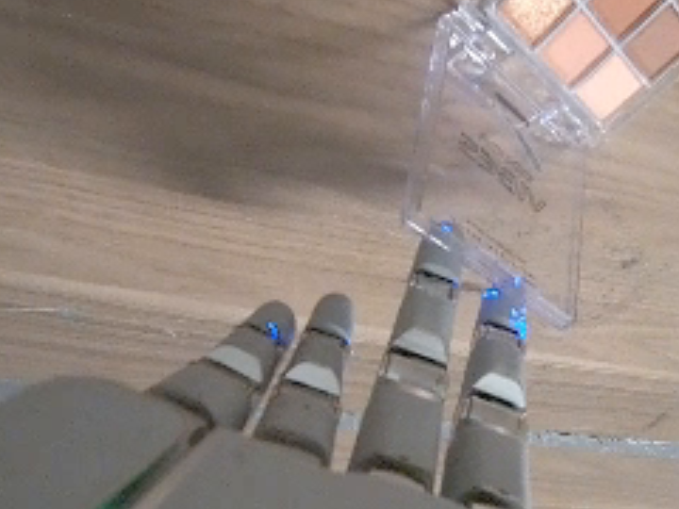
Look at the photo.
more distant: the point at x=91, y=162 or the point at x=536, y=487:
The point at x=536, y=487
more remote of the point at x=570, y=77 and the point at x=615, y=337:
The point at x=615, y=337
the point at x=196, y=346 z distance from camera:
326 mm
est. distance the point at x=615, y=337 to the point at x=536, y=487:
168 mm
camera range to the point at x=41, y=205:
267 mm
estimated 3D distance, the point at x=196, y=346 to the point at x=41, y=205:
93 mm
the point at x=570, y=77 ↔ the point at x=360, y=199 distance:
90 mm
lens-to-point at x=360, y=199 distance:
254 mm
